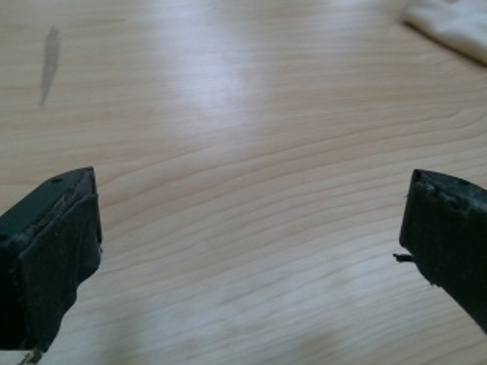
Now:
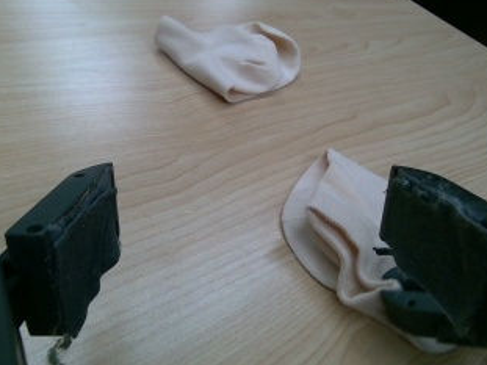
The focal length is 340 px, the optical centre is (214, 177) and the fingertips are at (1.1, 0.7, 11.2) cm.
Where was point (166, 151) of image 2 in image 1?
[446, 104]
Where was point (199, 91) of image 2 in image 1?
[455, 57]
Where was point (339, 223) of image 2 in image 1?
out of view
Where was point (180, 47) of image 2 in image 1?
[434, 17]
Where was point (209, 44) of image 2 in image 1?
[462, 13]
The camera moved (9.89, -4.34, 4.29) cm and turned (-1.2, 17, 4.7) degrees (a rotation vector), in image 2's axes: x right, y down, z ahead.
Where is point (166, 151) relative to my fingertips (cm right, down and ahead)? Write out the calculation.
Match in image 1: (446, 104)
Lens distortion: small
Corrected for the turn = (446, 104) rotated by (1.2, -17, -4.7) degrees = (315, 94)
Disparity in x = 315 - 166 = 149 px
Pixels from centre = 315 - 214 = 101 px
Depth = (focal length * move right - pixels from centre * move ahead) / disparity = (340 * 9.89 - 101 * 4.29) / 149 = (3362.6 - 433.29) / 149 = 2929.31 / 149 = 19.7 cm
Right of the camera = (x - centre x) * depth / focal length = (166 - 214) * 19.7 / 340 = -2.8 cm
Down from the camera = (y - centre y) * depth / focal length = (151 - 177) * 19.7 / 340 = -1.5 cm
From the fingertips = (right, down, depth) - fingertips = (-2.8, -1.5, 19.7) - (1.1, 0.7, 11.2) = (-3.9, -2.2, 8.5) cm
If I closed now, would that point be between the fingertips? no
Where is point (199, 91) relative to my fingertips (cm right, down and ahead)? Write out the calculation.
Match in image 1: (455, 57)
Lens distortion: small
Corrected for the turn = (455, 57) rotated by (1.2, -17, -4.7) degrees = (319, 53)
Disparity in x = 319 - 199 = 120 px
Pixels from centre = 319 - 214 = 105 px
Depth = (focal length * move right - pixels from centre * move ahead) / disparity = (340 * 9.89 - 105 * 4.29) / 120 = (3362.6 - 450.45) / 120 = 2912.15 / 120 = 24.3 cm
Right of the camera = (x - centre x) * depth / focal length = (199 - 214) * 24.3 / 340 = -1.1 cm
Down from the camera = (y - centre y) * depth / focal length = (91 - 177) * 24.3 / 340 = -6.1 cm
From the fingertips = (right, down, depth) - fingertips = (-1.1, -6.1, 24.3) - (1.1, 0.7, 11.2) = (-2.2, -6.8, 13.1) cm
If I closed now, would that point be between the fingertips? no
